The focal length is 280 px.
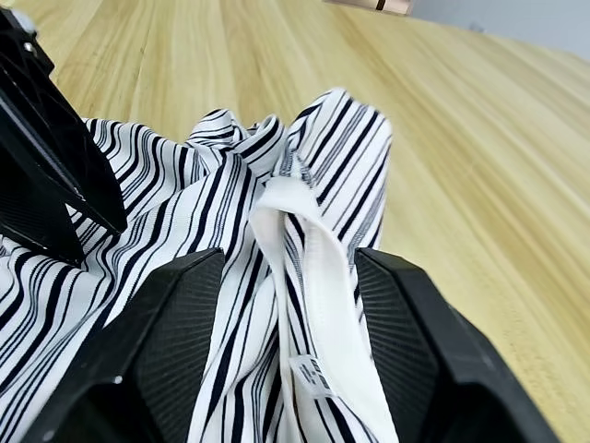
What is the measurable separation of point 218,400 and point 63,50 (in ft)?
1.144

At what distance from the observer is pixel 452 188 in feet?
0.786

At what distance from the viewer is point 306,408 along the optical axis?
0.369ft

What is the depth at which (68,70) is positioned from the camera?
0.248 meters

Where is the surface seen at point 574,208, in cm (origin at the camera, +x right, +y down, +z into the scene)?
(25.9, -2.7, 25.5)

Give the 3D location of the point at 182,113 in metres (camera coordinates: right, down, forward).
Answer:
(-0.093, -0.103, 0.236)

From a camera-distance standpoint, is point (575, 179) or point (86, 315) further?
point (575, 179)

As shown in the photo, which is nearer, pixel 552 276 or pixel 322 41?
pixel 552 276

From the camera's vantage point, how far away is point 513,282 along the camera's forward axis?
0.188m

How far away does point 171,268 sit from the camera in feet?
0.251

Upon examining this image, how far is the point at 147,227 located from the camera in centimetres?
15.5

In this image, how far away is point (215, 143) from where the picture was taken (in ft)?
0.663

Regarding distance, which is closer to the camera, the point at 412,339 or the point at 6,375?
the point at 412,339

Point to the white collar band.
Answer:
(309, 248)

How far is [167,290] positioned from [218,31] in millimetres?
401

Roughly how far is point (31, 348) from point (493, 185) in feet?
1.095

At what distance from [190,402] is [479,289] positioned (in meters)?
0.180

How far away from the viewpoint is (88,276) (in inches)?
5.19
